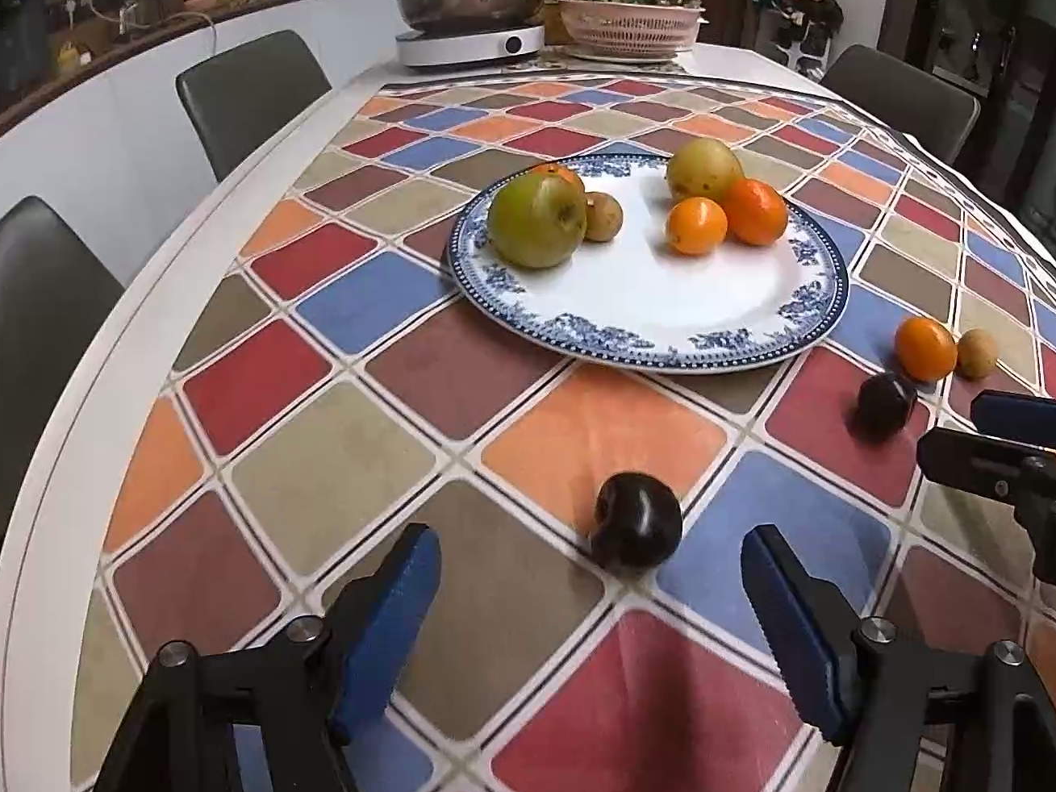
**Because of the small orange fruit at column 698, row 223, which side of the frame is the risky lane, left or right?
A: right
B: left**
A

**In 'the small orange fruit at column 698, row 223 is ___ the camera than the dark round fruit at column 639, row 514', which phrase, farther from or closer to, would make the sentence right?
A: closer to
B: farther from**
B

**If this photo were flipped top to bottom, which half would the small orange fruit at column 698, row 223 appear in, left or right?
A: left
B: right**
B

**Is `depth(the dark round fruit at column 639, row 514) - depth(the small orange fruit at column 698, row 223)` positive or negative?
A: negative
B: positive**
A

